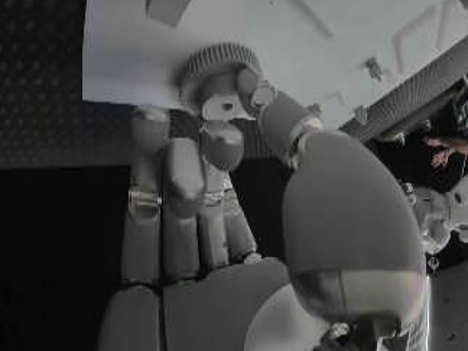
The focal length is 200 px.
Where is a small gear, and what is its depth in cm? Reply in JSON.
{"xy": [223, 58], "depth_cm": 11.1}
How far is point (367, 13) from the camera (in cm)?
11.4
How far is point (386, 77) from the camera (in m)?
0.240
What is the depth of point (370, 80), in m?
0.232
